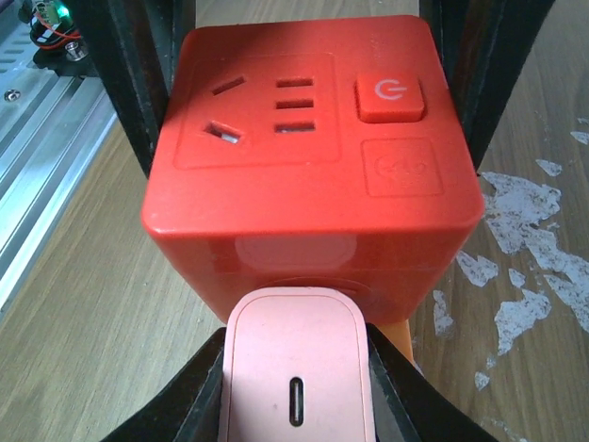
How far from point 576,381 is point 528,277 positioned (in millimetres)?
39

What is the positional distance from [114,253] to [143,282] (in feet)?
0.078

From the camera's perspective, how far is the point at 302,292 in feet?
0.244

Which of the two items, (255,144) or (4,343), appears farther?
(4,343)

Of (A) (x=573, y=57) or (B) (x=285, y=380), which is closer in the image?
(B) (x=285, y=380)

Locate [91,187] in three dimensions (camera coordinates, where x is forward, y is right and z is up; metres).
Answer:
(0.197, -0.109, 0.018)

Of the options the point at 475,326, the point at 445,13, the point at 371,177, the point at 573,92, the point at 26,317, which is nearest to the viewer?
the point at 371,177

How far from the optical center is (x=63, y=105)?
0.778 ft

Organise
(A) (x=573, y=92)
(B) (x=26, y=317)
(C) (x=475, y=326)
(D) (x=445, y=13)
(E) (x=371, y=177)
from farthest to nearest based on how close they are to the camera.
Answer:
(A) (x=573, y=92) → (B) (x=26, y=317) → (C) (x=475, y=326) → (D) (x=445, y=13) → (E) (x=371, y=177)

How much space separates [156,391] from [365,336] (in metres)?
0.105

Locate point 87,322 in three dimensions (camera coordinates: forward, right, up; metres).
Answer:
(0.158, -0.089, -0.044)

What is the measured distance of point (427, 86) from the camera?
0.074 metres

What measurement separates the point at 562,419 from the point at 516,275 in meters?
0.051

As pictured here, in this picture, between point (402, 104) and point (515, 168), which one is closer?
point (402, 104)

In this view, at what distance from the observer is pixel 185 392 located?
63 mm

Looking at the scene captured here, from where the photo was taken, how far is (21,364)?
0.495 ft

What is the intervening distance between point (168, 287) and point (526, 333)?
0.145 metres

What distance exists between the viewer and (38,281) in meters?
0.171

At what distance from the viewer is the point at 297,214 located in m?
0.061

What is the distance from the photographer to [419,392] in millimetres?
62

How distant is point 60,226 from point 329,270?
168 mm

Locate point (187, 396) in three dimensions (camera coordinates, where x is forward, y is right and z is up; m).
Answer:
(0.062, -0.018, -0.030)

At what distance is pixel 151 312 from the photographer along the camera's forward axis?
15.7 centimetres
